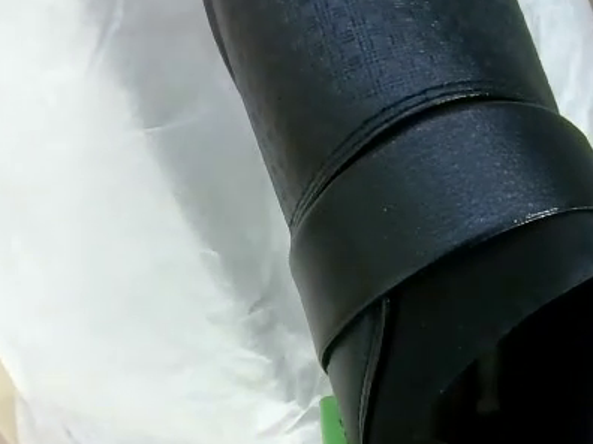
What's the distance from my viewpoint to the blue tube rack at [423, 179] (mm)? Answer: This image doesn't seem to have a blue tube rack in it.
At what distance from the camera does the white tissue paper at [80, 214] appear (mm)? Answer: 218 mm
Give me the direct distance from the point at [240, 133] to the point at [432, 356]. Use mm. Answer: 127 mm
